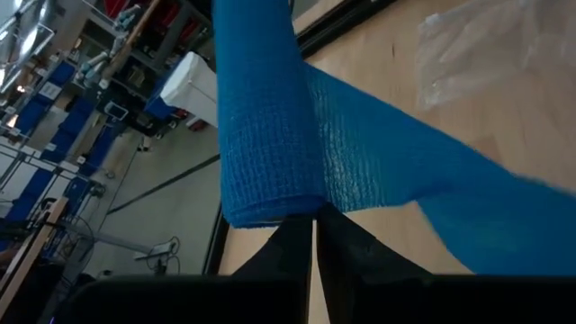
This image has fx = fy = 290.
[request] Is the gap between the camera and the point at (161, 55) smaller than 240 cm? Yes or no?
[reply] no
[request] So is the point at (330, 224) further from the camera than 20 cm, would you say? Yes or no?
[reply] no
[request] the depth at the point at (400, 219)? Tell me briefly.
[reply] It's 28 cm away.
[request] I'm trying to figure out if the point at (188, 125) or the point at (532, 80) is closer to the camera. Which? Tell me briefly.
[reply] The point at (532, 80) sits closer.
[request] Which is the more distant of the point at (166, 141) and the point at (73, 245)? Tell me briefly.
[reply] I think the point at (166, 141).
[request] Can you measure the point at (330, 224) to the point at (532, 80)? Tell me briefly.
[reply] That's roughly 28 cm.
[request] The point at (73, 245) to the point at (161, 55), how far? Tell me briefly.
[reply] Just about 213 cm.
